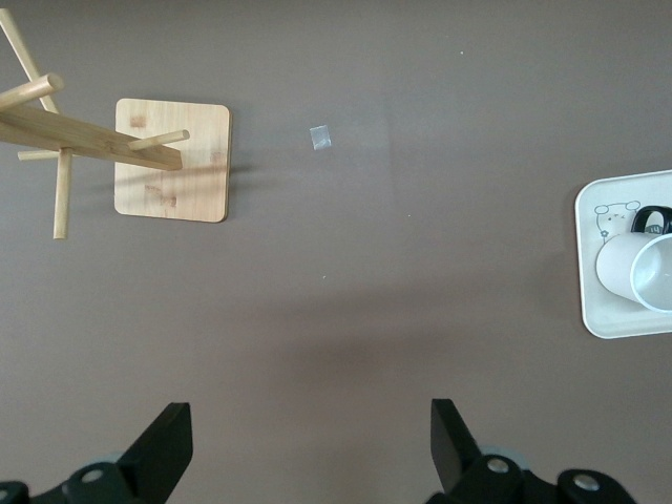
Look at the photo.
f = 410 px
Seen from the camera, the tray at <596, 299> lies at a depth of 0.56 meters.
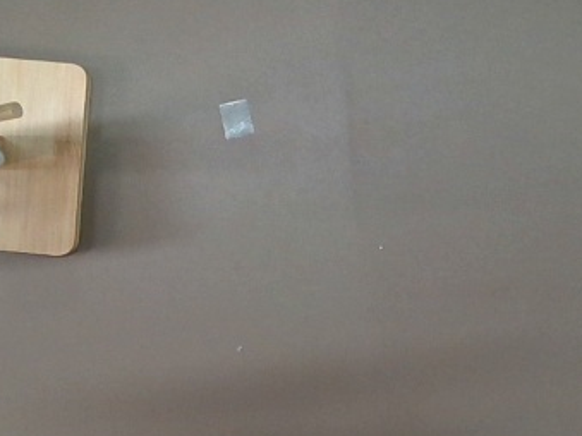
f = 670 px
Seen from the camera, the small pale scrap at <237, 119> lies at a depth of 0.56 meters.
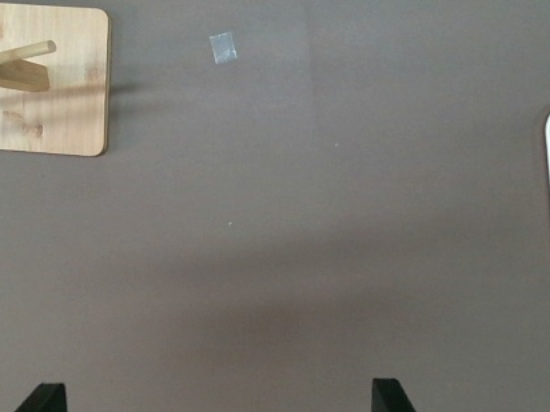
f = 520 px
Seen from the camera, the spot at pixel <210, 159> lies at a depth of 0.57 meters.
